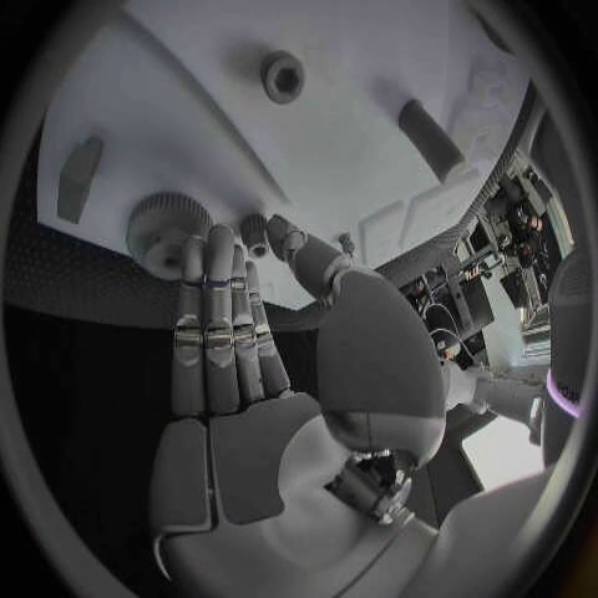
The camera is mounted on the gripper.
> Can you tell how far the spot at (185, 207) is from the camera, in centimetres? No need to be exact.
The camera is separated from the spot at (185, 207) by 8 cm.
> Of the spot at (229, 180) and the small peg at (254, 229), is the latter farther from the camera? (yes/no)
Yes
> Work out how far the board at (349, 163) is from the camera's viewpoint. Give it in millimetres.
The camera sees the board at (349, 163) at a depth of 96 mm.
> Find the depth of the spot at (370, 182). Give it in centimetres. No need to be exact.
The spot at (370, 182) appears at a camera distance of 11 cm.
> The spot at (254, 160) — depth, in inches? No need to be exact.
The spot at (254, 160) appears at a camera distance of 3 in.
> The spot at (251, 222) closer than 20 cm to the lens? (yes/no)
Yes
